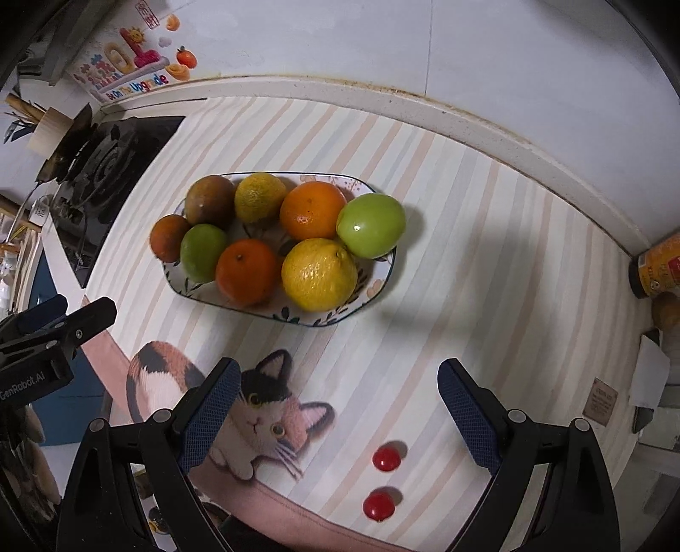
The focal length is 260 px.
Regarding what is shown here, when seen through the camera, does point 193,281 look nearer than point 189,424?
No

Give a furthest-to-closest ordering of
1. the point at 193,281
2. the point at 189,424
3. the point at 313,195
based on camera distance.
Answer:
1. the point at 193,281
2. the point at 313,195
3. the point at 189,424

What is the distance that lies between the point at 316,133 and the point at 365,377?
1.017 feet

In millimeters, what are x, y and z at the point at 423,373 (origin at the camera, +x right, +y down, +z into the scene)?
(81, 81, 230)

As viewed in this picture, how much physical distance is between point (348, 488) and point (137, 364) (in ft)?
1.02

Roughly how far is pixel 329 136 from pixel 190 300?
274 mm

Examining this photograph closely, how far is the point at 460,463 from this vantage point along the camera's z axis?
7.90 inches

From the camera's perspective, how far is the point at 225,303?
24.6cm

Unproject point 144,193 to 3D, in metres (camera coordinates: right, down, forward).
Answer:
(-0.341, -0.167, 0.349)

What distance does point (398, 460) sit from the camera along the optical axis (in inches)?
7.79

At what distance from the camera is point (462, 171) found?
0.27 metres

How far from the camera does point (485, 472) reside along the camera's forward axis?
0.631 ft

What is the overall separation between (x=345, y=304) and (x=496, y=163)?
266 mm

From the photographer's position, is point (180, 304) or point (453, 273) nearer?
point (453, 273)

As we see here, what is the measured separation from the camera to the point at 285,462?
22.6 centimetres

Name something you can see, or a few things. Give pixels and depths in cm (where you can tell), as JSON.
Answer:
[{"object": "gas stove", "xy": [101, 166]}, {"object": "brownish fruit", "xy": [209, 199], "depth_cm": 23.6}, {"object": "yellow-labelled jar", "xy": [657, 270]}, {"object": "patterned plate", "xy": [382, 276], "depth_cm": 22.9}]

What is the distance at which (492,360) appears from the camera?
0.726 ft

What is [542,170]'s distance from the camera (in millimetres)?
234
